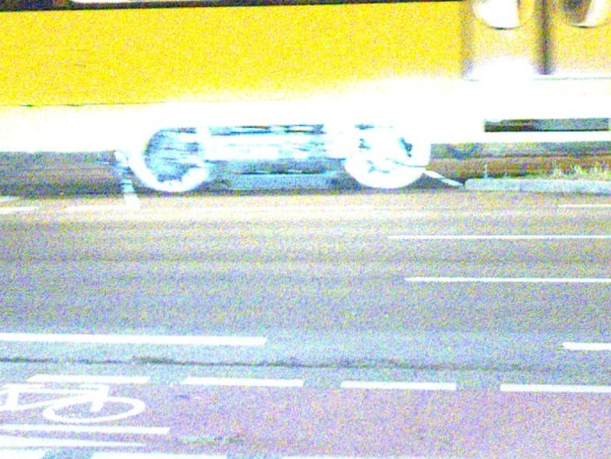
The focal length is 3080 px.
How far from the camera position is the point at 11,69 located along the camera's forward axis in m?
28.4

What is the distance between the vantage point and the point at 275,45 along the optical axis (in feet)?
92.5

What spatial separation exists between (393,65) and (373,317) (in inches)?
440

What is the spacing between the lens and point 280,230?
2346 centimetres

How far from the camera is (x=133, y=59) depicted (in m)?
28.3

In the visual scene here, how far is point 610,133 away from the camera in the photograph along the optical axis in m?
28.1

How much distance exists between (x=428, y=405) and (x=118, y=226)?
11.4 metres

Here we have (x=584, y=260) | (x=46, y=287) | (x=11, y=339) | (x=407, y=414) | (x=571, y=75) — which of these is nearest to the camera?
(x=407, y=414)

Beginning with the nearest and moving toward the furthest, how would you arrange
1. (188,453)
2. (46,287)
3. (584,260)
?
(188,453), (46,287), (584,260)

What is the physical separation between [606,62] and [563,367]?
43.6 ft

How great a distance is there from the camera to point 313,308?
17.7 m

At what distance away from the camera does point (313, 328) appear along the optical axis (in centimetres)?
1663

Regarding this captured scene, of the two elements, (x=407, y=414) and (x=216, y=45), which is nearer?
(x=407, y=414)

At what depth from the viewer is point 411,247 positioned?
2193 centimetres

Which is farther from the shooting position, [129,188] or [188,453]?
[129,188]

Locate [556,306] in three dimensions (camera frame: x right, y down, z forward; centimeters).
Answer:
(145, 44, 1791)

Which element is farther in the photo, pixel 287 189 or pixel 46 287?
pixel 287 189

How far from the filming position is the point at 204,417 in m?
12.8

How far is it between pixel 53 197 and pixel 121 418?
1662 cm

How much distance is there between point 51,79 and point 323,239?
650 cm

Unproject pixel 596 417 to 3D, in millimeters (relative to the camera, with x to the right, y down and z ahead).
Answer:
(1216, 778, 12923)

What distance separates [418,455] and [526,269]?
27.7 ft

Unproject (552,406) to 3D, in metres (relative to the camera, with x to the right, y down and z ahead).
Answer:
(1.06, 0.75, 13.29)
